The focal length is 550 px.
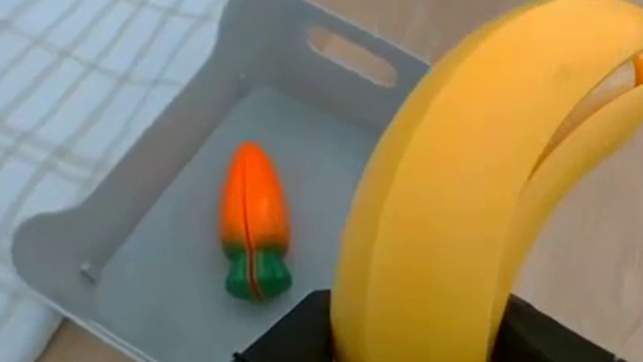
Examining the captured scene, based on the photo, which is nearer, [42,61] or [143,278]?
[143,278]

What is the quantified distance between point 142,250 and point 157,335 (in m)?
0.049

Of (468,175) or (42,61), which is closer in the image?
(468,175)

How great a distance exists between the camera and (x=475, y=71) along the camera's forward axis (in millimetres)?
84

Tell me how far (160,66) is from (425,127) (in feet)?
0.974

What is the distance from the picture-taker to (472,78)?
0.084 metres

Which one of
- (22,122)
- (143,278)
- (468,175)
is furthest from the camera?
(22,122)

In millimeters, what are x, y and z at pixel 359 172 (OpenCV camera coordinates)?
(24, -5, 339)

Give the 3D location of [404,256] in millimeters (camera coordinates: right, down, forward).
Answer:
(12, 11, 77)

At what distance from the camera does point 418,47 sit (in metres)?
0.394

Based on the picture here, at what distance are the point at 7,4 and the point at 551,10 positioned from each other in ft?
1.208

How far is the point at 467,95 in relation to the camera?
83 millimetres

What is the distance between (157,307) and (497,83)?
0.819ft

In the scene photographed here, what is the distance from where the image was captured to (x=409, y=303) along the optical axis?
0.076 metres

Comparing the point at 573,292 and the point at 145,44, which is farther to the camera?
the point at 145,44

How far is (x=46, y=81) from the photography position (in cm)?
33.6

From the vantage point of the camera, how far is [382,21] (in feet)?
1.325

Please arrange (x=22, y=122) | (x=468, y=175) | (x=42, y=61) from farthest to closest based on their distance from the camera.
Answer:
(x=42, y=61), (x=22, y=122), (x=468, y=175)

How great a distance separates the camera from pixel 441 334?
0.249 feet

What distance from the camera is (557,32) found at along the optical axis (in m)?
0.085

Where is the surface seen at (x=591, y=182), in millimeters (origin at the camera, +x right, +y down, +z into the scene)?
(181, 1, 352)

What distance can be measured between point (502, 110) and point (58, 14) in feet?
1.174

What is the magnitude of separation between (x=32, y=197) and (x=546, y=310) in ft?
0.962
